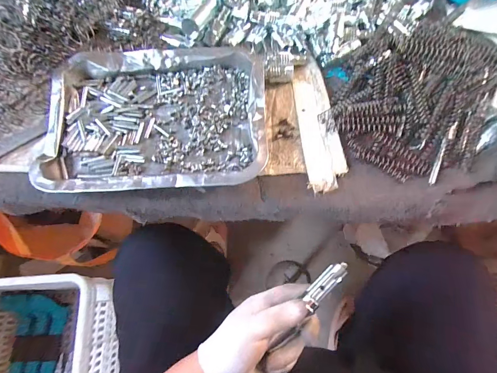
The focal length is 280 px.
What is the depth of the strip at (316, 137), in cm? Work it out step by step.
Edge pixels: (309, 57), (332, 190)
True span ~ 16.5 cm
Span in pixels = sqrt((332 - 309)**2 + (190 - 57)**2) = 135 px
Depth = focal length * true span / span in pixels = 280 * 16.5 / 135 = 34.2 cm
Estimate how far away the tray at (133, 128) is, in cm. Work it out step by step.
Edge pixels: (29, 167), (267, 156)
True span ~ 27.5 cm
Span in pixels = sqrt((267 - 29)**2 + (167 - 156)**2) = 238 px
Depth = focal length * true span / span in pixels = 280 * 27.5 / 238 = 32.4 cm
